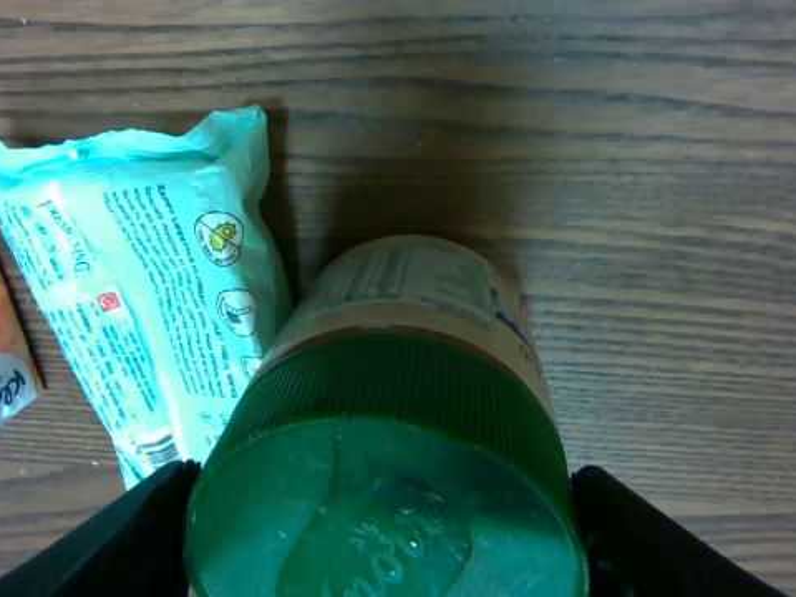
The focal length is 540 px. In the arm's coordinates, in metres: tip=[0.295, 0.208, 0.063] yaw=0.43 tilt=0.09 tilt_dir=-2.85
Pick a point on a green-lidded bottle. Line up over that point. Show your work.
Green-lidded bottle: at (382, 490)
Spot straight below the gripper: (389, 493)
Offset right in the picture ≈ 0.000 m
Offset up in the picture ≈ 0.012 m
Picture right, in the arm's axes = (cos(yaw), sin(yaw)) = (cos(0.43), sin(0.43)) = (0.909, 0.417)
Picture up, in the arm's axes = (-sin(yaw), cos(yaw)) = (-0.417, 0.909)
Move = offset right × picture right + offset up × picture up = 0.000 × (0.909, 0.417) + 0.012 × (-0.417, 0.909) = (-0.005, 0.011) m
Goal = tip + move = (0.295, 0.208) + (-0.005, 0.011) = (0.290, 0.219) m
Distance to move = √((-0.005)² + 0.011²) = 0.012 m
Lined up before moving (within 0.02 m)? 0.012 < 0.02, so yes
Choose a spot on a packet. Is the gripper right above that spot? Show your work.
Packet: at (123, 206)
Spot straight below the gripper: (389, 493)
Offset right in the picture ≈ -0.067 m
Offset up in the picture ≈ 0.038 m
Picture right, in the arm's axes = (cos(yaw), sin(yaw)) = (cos(0.43), sin(0.43)) = (0.909, 0.417)
Picture up, in the arm's axes = (-sin(yaw), cos(yaw)) = (-0.417, 0.909)
Move = offset right × picture right + offset up × picture up = -0.067 × (0.909, 0.417) + 0.038 × (-0.417, 0.909) = (-0.077, 0.007) m
Goal = tip + move = (0.295, 0.208) + (-0.077, 0.007) = (0.218, 0.215) m
Distance to move = √((-0.077)² + 0.007²) = 0.077 m
Lined up (within 0.02 m)? 0.077 ≥ 0.02, so no
